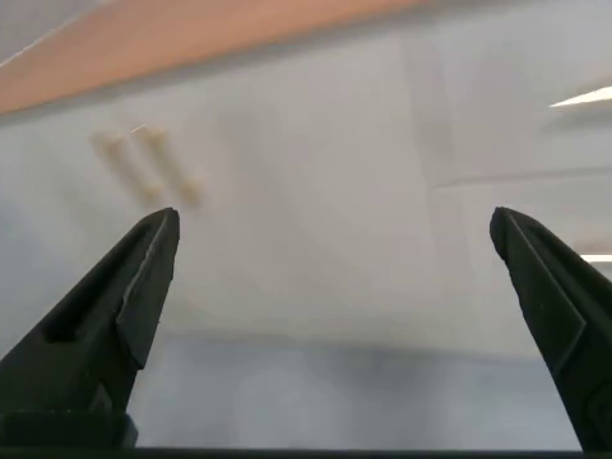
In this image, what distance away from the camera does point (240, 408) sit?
39.54 inches

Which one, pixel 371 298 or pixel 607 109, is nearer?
pixel 607 109

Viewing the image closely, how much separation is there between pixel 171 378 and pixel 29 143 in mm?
731

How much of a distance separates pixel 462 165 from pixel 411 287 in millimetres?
261

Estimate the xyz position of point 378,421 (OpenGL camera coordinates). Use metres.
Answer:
(0.150, -0.402, -0.866)

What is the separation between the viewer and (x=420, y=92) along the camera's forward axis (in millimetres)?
441

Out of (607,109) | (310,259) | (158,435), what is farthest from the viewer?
(158,435)

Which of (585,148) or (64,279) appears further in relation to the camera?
(64,279)

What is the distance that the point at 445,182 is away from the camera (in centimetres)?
51.9

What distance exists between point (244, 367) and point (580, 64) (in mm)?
947

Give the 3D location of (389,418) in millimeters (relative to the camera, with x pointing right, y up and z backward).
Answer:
(173, -394, -861)

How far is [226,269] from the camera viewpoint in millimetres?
786

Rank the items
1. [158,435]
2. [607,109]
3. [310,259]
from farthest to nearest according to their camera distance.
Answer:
[158,435] > [310,259] > [607,109]

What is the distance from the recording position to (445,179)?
1.687ft

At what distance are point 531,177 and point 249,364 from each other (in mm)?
821

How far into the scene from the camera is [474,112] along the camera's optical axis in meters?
0.443

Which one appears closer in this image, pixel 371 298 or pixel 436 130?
pixel 436 130

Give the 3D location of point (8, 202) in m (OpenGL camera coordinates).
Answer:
(-0.579, 0.053, -0.802)

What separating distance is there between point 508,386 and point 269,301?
0.502m

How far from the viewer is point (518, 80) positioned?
40.7cm

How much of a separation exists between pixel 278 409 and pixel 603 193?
0.787 m

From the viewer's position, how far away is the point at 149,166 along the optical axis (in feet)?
2.062

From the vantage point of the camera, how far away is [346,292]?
747 mm
